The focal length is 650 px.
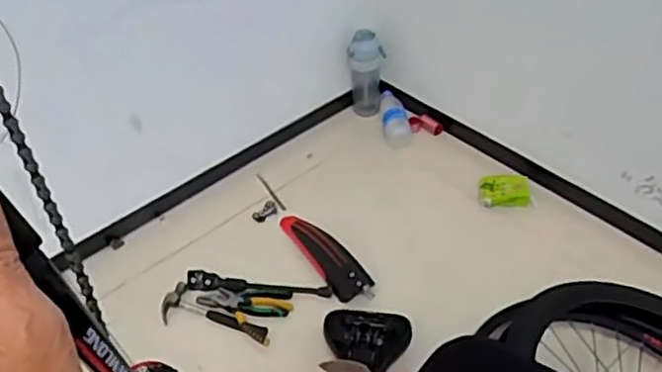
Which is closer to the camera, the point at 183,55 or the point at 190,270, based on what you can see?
the point at 190,270

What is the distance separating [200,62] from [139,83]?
17.6 cm

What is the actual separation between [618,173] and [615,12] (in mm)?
370

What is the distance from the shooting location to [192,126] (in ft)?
5.01

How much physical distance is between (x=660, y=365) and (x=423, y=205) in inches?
22.86

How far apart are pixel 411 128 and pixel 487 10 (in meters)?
0.36

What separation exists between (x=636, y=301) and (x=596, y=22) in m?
0.51

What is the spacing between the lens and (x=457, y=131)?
1683 millimetres

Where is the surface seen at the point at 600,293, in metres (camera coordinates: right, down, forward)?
(0.485, 0.193, 1.172)

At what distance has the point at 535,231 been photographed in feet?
4.72

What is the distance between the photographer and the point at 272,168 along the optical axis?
5.340 ft

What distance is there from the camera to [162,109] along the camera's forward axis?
4.793 ft

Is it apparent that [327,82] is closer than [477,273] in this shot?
No

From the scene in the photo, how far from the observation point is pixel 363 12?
1.72 metres

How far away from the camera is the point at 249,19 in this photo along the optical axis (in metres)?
1.60

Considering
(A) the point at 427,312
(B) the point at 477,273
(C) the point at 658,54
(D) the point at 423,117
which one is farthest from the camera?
(D) the point at 423,117

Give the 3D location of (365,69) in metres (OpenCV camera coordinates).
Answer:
(0.090, -0.306, 1.714)

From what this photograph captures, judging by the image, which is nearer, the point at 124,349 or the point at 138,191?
the point at 124,349

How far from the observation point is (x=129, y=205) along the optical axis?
1491 millimetres

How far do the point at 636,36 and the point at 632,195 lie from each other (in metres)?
0.36

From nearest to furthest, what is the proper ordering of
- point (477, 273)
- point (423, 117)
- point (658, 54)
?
1. point (658, 54)
2. point (477, 273)
3. point (423, 117)

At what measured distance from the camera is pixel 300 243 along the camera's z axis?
1.41m

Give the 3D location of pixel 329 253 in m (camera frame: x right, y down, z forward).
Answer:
(-0.003, 0.140, 1.348)
